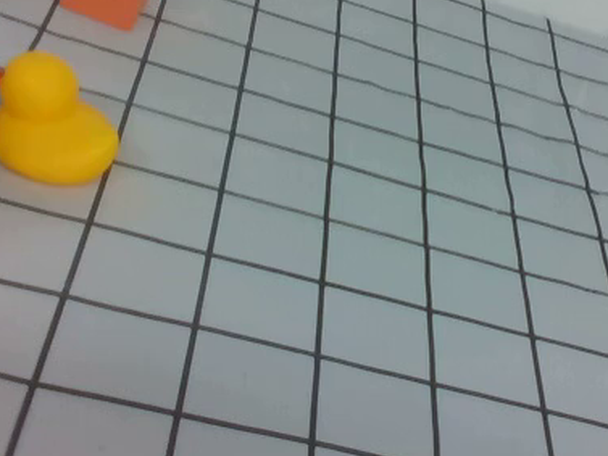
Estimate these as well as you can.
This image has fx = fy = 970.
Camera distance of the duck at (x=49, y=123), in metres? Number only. 0.38
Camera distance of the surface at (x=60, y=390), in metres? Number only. 0.33
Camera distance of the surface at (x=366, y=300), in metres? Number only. 0.40
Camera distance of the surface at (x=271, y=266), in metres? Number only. 0.40
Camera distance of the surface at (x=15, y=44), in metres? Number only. 0.44
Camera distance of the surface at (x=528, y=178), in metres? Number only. 0.51
